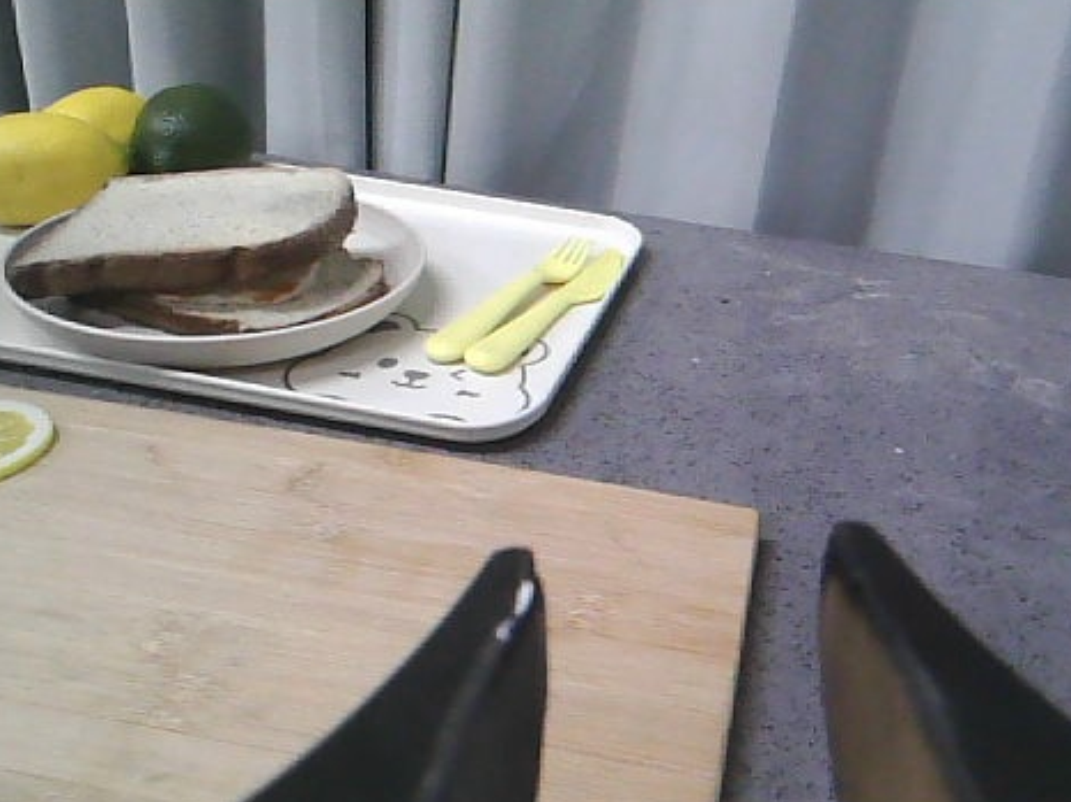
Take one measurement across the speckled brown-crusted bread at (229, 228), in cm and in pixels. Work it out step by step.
Real size ≈ 15.1 cm
Endpoints: (28, 243), (356, 219)
Size in pixels = √((356 - 28)² + (243 - 219)²) = 329 px
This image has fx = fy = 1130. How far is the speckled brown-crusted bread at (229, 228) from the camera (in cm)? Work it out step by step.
Distance from the camera = focal length · real size / size in pixels = 1130 · 15.1 / 329 = 51.9 cm
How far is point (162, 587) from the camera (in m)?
0.373
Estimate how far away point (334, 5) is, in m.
0.745
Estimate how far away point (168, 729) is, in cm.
32.3
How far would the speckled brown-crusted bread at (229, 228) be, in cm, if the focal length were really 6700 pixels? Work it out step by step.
Distance from the camera = focal length · real size / size in pixels = 6700 · 15.1 / 329 = 307.5 cm
